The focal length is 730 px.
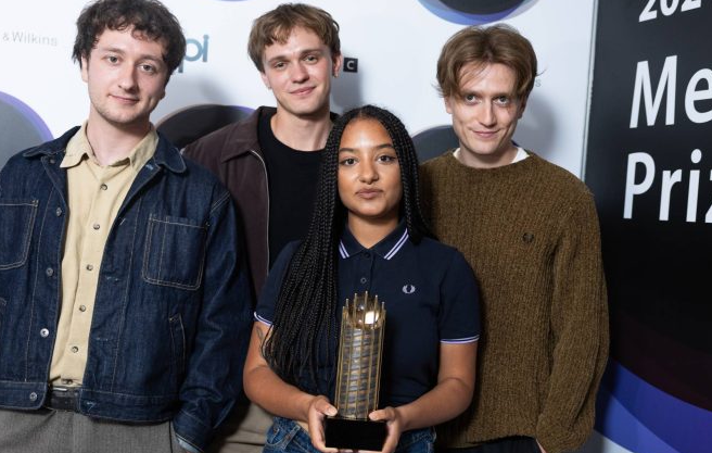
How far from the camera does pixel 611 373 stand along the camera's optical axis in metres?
2.66

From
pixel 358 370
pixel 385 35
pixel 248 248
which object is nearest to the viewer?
pixel 358 370

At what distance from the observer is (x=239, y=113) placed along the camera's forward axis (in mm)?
2655

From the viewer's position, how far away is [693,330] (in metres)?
2.28

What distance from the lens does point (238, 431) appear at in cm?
223

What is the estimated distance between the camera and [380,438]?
56.1 inches

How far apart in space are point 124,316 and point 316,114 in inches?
33.9

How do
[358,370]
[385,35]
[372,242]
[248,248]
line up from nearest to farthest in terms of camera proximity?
[358,370] → [372,242] → [248,248] → [385,35]

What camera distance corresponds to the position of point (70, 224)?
74.3 inches

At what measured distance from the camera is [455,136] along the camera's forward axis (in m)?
2.87

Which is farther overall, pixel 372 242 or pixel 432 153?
pixel 432 153

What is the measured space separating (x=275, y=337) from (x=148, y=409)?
412 millimetres

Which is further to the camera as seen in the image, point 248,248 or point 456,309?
point 248,248

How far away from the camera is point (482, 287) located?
1.98 metres

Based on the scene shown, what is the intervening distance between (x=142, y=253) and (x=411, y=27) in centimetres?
144

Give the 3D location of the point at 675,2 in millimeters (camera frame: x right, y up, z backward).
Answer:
(1079, 755, -2478)

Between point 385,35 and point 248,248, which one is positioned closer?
point 248,248

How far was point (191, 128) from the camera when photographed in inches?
103

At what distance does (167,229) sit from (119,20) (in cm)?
58

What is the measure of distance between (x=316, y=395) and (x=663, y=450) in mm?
1424

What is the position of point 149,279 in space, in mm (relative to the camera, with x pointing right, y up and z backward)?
(-526, -135, -1863)

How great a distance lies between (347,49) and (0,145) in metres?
1.26

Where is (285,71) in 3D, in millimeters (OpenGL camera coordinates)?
(-215, 476, -2247)
